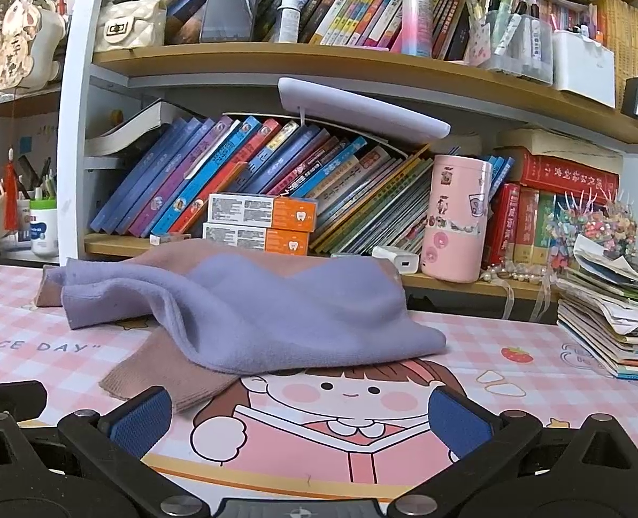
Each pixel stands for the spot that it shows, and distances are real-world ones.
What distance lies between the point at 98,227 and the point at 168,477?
0.52 metres

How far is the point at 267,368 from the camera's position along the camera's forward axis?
30.1cm

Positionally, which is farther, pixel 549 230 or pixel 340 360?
pixel 549 230

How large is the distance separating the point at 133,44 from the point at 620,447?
630 millimetres

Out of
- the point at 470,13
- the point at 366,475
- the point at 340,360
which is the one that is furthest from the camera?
the point at 470,13

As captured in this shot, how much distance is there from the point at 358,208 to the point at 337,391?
31.9 centimetres

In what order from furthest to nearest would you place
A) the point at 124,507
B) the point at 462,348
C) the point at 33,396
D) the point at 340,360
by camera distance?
the point at 462,348 → the point at 340,360 → the point at 33,396 → the point at 124,507

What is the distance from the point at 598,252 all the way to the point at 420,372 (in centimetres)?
39.4

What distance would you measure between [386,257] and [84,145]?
1.478 feet

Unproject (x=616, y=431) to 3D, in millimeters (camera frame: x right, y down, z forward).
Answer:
(73, 39, 69)

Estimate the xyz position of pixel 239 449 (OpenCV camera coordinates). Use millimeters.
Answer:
(-46, 111, 212)

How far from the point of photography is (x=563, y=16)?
0.49 m

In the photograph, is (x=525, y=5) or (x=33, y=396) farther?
(x=525, y=5)

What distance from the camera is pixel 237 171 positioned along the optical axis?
56.4cm

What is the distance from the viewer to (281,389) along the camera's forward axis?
0.28 meters

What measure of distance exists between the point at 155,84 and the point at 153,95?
0.203 ft

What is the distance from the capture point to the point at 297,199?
0.53 meters

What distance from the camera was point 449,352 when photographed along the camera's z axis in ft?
1.24

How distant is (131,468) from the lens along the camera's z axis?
0.194 ft

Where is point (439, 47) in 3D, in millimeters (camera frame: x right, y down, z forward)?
(183, -321, 524)

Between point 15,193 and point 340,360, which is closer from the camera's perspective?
point 340,360

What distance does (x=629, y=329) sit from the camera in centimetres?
31.3

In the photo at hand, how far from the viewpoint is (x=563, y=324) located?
48.1 cm
